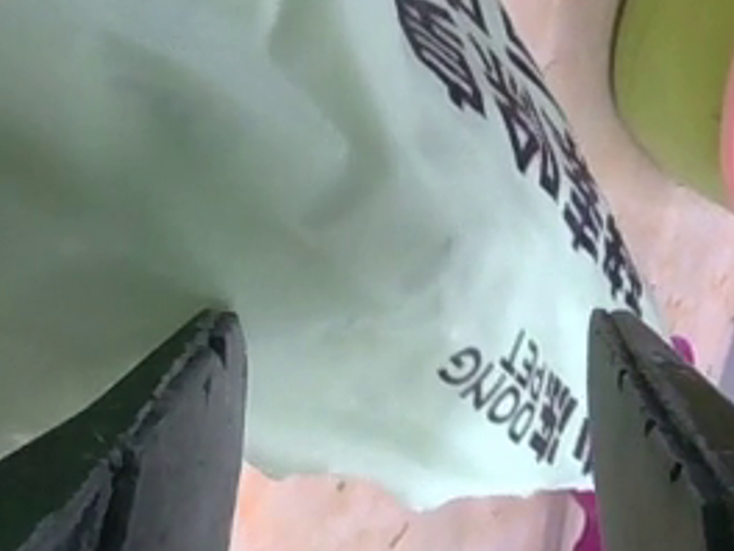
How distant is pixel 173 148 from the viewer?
0.454 ft

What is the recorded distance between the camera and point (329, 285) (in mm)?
154

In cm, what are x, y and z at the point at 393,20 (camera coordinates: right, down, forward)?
(0.3, -3.3, 15.2)

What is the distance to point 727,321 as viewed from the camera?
0.882 m

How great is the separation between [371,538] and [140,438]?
0.435 meters

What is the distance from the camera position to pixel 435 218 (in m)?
0.155

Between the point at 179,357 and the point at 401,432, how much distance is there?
56 mm

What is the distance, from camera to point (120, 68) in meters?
0.131

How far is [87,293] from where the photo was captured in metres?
0.146

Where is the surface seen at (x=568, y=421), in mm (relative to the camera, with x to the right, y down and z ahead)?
(32, 22, 189)

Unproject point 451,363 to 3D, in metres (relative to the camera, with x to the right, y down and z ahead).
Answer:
(0.012, 0.012, 0.167)

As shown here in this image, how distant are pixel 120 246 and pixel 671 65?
0.452 meters

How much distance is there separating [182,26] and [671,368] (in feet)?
0.211

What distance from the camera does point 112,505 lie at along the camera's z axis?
9.0 cm

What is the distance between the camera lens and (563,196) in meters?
0.183

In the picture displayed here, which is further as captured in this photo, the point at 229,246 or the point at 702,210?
the point at 702,210

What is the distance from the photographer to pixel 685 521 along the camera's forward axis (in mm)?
94

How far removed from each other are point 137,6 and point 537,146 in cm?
7.2

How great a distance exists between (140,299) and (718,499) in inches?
3.23
